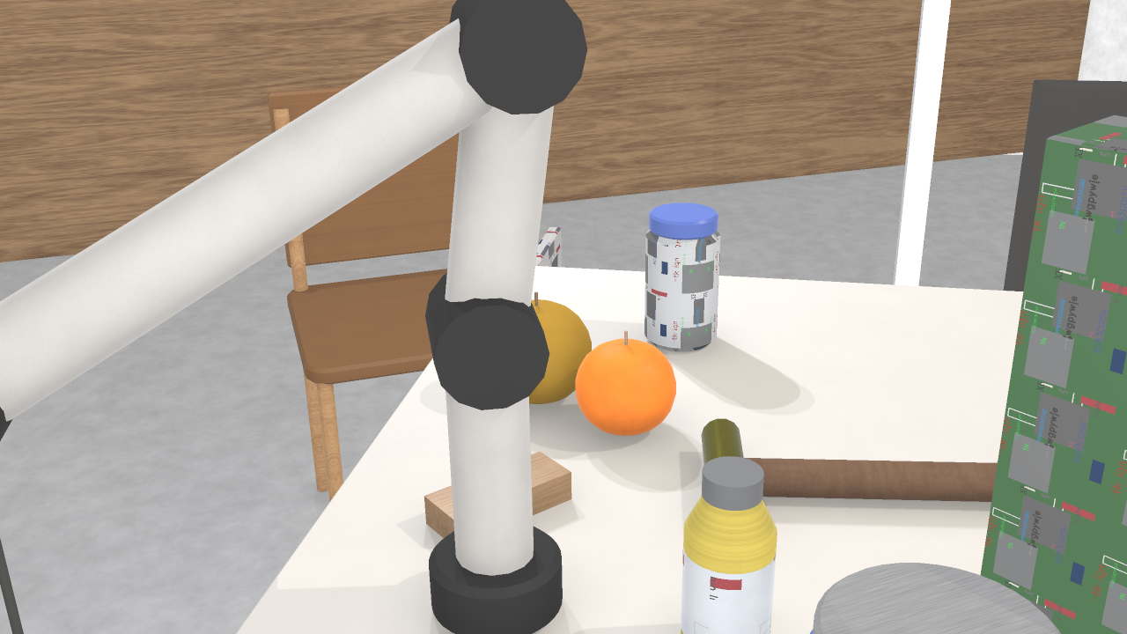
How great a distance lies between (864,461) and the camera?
72.3 cm

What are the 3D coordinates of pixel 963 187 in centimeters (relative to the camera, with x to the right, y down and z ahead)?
(157.0, -51.0, 443.5)

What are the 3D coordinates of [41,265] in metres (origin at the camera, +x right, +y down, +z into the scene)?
(-1.737, -0.171, 3.764)

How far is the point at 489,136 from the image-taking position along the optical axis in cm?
51.3

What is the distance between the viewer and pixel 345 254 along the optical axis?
7.378 feet

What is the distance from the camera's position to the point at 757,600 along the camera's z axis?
1.838ft

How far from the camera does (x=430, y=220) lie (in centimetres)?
227.6

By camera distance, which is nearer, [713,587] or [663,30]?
[713,587]

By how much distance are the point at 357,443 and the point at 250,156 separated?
2.187 m

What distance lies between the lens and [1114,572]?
47.0 cm

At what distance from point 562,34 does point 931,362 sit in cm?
54.6

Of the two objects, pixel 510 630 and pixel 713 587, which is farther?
pixel 510 630

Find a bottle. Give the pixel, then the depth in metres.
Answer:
(729, 553), 0.546 metres

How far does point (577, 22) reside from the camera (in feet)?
1.606

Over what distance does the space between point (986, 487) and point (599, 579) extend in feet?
0.837

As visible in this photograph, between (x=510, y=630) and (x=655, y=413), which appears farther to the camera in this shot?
(x=655, y=413)

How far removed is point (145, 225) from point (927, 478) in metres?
0.491

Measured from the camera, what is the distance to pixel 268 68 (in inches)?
150.83
